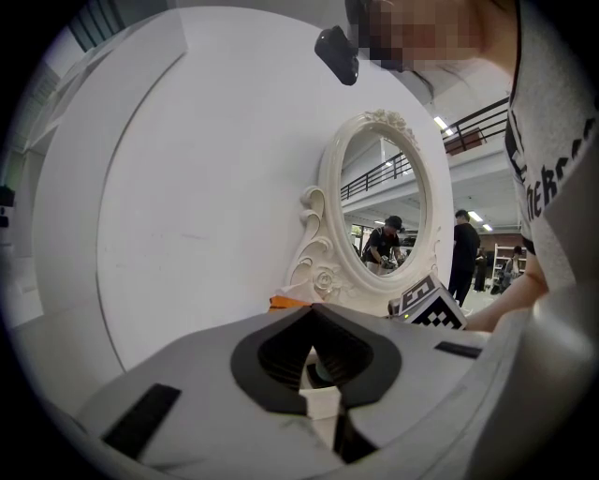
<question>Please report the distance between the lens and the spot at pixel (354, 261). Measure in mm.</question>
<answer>375 millimeters</answer>
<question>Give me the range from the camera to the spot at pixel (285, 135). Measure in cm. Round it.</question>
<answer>35 centimeters</answer>
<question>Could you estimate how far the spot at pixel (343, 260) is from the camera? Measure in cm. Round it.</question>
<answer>37 centimeters</answer>
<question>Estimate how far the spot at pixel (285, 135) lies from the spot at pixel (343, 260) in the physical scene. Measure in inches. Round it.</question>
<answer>15 inches</answer>
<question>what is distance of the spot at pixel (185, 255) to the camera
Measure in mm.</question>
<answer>299 millimeters</answer>
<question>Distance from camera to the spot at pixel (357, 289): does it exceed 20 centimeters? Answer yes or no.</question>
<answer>yes</answer>
